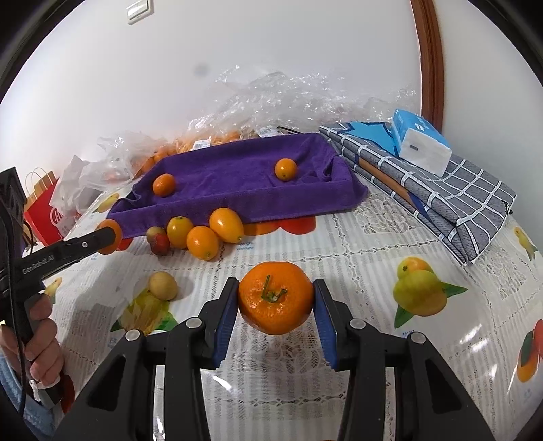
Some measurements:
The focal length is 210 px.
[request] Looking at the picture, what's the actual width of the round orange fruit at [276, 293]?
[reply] Around 38 millimeters.
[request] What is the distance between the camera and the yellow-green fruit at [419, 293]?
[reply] Around 138 millimeters.
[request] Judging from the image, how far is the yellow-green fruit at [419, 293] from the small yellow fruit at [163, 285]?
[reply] Around 218 millimeters.
